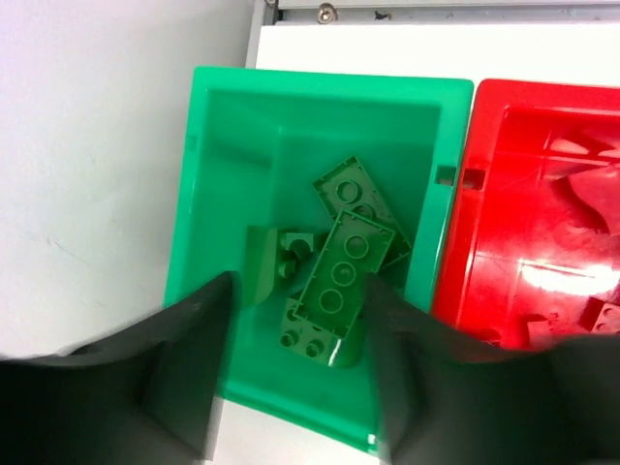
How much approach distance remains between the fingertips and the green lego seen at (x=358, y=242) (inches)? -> 1.6in ahead.
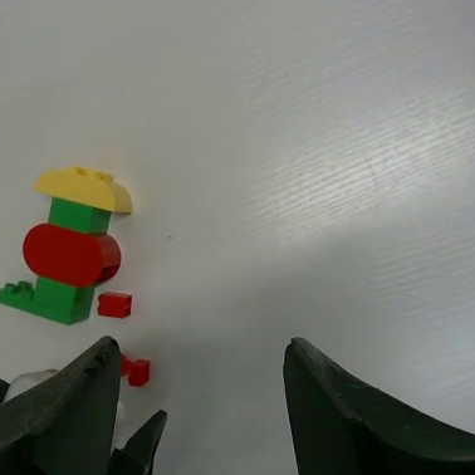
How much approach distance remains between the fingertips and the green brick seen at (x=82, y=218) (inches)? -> 6.5in ahead.
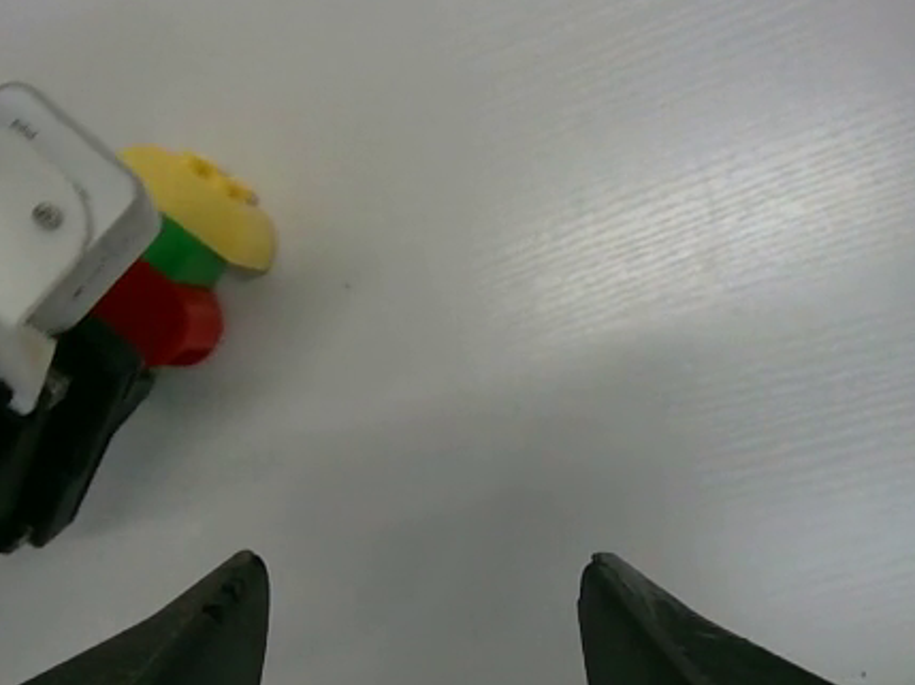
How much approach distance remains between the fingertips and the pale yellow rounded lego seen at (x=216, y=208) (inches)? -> 7.7in ahead.
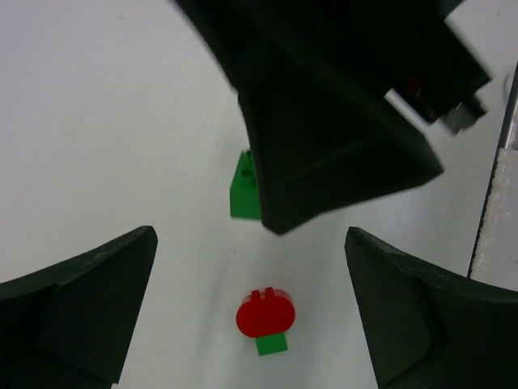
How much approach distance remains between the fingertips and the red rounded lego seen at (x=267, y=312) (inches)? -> 1.4in ahead.
